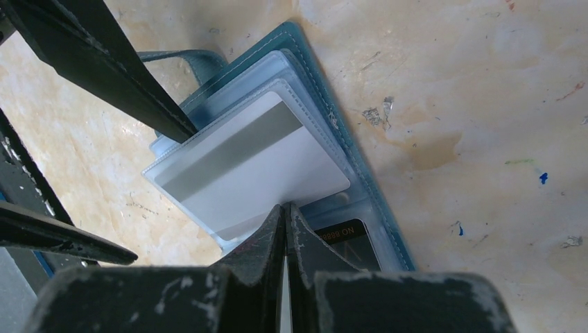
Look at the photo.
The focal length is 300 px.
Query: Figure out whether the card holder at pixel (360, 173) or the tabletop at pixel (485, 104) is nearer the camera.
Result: the tabletop
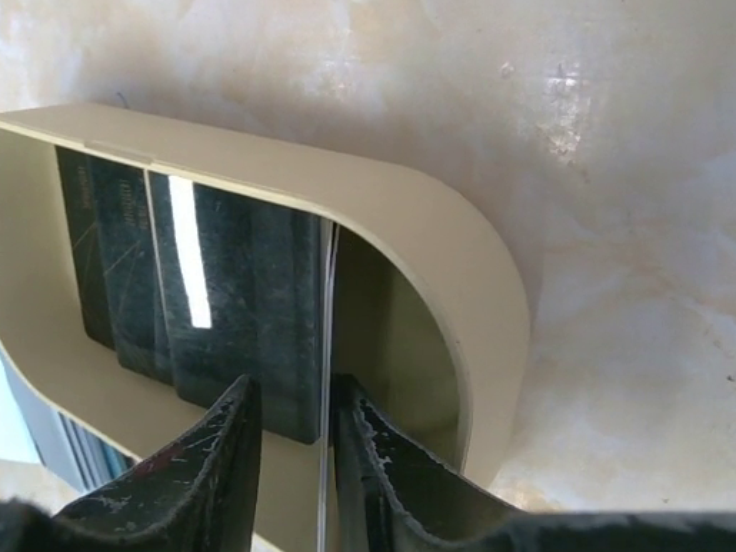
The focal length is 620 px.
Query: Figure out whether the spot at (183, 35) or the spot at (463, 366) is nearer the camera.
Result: the spot at (463, 366)
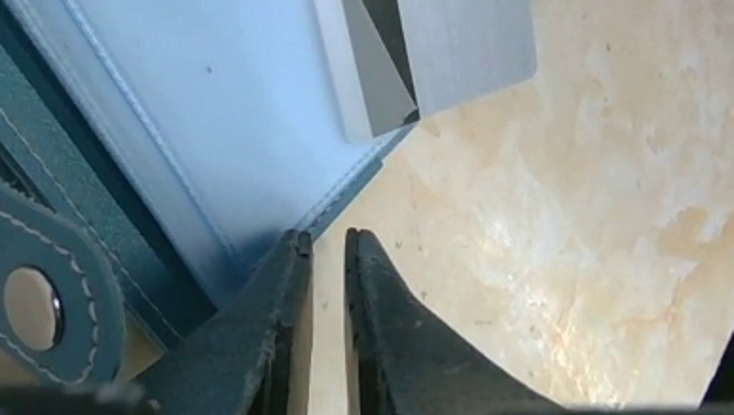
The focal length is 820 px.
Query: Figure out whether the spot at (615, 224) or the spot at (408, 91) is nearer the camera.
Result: the spot at (408, 91)
